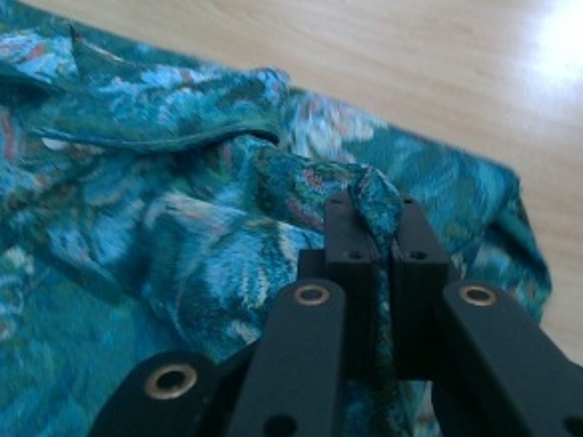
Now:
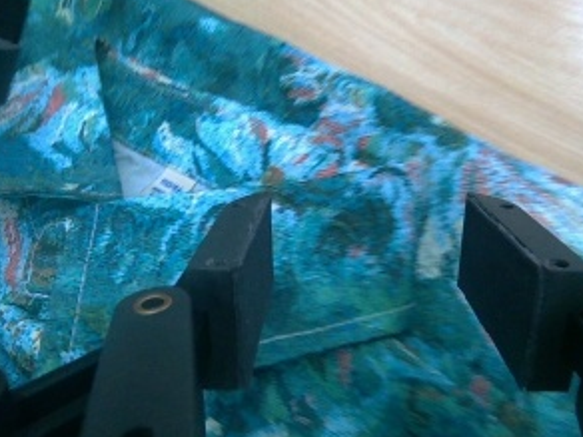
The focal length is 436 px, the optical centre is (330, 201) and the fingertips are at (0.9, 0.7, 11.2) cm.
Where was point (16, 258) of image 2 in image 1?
[11, 141]
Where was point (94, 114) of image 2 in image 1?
[67, 62]
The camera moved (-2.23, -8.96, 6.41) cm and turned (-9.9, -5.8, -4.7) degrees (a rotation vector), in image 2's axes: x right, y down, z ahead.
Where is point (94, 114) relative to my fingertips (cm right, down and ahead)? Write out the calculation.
In image 1: (67, 62)
Lens distortion: small
Corrected for the turn = (67, 62) rotated by (9.9, 5.8, 4.7) degrees = (122, -37)
Parallax in y = -37 - 114 = -151 px
Pixels from centre = -37 - 201 = -238 px
Depth = (focal length * move down - pixels from centre * move ahead) / parallax = (436 * (-8.96) - (-238) * 6.41) / (-151) = (-3906.56 - (-1525.58)) / (-151) = -2380.98 / (-151) = 15.8 cm
Right of the camera = (x - centre x) * depth / focal length = (94 - 330) * 15.8 / 436 = -8.6 cm
Down from the camera = (y - centre y) * depth / focal length = (114 - 201) * 15.8 / 436 = -3.2 cm
Offset = (right, down, depth) - fingertips = (-8.6, -3.2, 15.8) - (0.9, 0.7, 11.2) = (-9.5, -3.9, 4.6) cm
Between the fingers? no
